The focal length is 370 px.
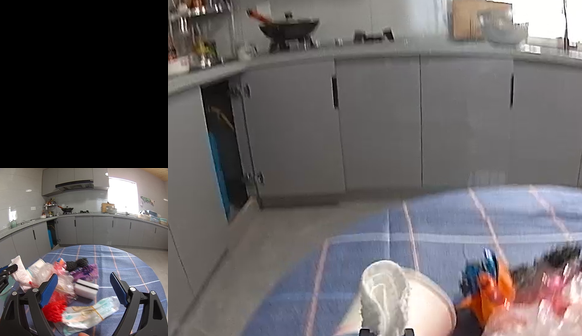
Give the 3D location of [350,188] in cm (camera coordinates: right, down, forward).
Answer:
(-12.5, 10.3, 191.1)

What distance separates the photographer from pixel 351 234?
1.314 feet

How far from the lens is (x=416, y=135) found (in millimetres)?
1811

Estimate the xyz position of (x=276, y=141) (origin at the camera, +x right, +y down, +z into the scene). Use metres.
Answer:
(-0.483, -0.145, 1.825)

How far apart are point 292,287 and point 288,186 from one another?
5.352 feet

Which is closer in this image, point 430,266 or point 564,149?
point 430,266

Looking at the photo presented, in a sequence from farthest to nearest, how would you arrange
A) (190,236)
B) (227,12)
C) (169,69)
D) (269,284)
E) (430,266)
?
(227,12) > (169,69) > (269,284) > (190,236) > (430,266)

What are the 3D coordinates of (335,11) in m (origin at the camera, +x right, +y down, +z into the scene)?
(-0.240, -0.973, 2.152)

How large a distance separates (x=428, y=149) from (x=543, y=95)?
643mm

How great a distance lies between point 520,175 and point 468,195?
4.988 feet

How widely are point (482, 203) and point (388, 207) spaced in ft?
4.675

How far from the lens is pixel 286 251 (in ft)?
5.054

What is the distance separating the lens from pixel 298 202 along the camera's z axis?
6.357 ft

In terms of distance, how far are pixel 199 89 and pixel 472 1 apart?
5.146 ft

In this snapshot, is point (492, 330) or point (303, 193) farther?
point (303, 193)

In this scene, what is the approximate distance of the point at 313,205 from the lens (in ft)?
6.398

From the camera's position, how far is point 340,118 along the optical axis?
1.788 meters

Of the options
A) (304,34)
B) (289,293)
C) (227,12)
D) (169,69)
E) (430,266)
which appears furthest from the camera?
(227,12)

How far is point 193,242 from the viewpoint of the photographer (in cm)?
118.5

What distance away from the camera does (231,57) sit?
2.236 meters

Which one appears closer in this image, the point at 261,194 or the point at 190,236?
the point at 190,236

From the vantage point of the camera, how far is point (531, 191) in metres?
0.489

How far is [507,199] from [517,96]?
141.0 cm
